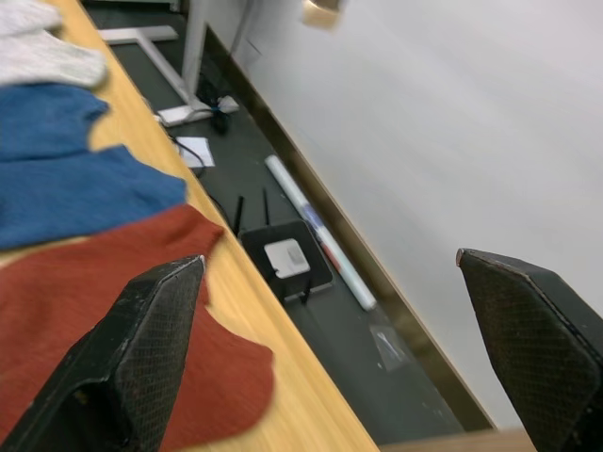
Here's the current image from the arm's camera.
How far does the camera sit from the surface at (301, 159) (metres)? The camera is 1.217 m from the surface at (301, 159).
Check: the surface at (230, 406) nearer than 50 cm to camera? yes
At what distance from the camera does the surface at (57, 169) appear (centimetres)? Roughly 29.6 cm from the viewpoint.
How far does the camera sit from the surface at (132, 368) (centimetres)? Estimated at 6.2 cm.
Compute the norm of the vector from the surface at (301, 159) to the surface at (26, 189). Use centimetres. Straight line: 98.3 cm.
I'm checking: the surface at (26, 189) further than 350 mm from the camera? no
